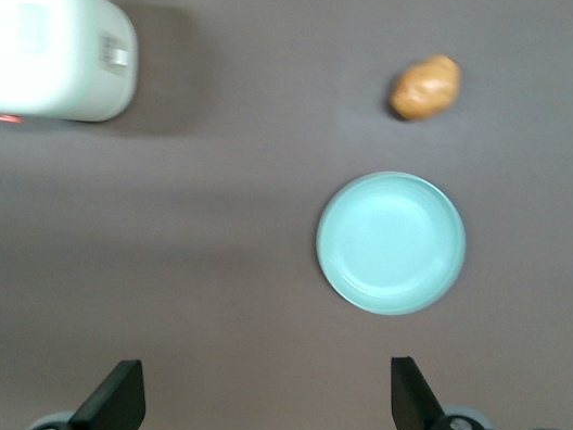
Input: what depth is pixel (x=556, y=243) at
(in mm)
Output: 584 mm
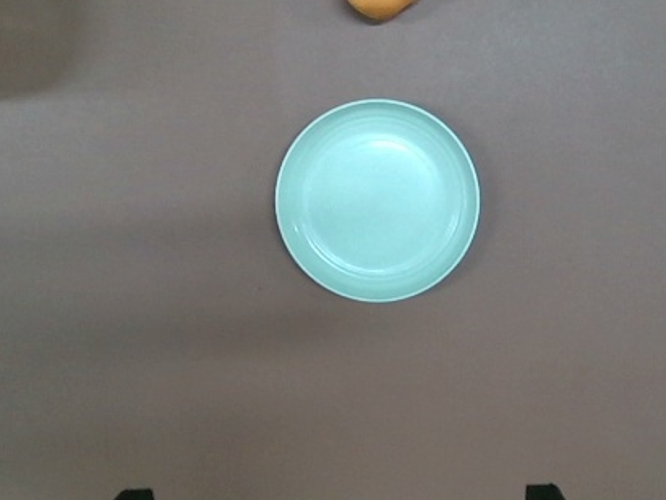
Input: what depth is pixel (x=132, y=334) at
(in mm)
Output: 686 mm
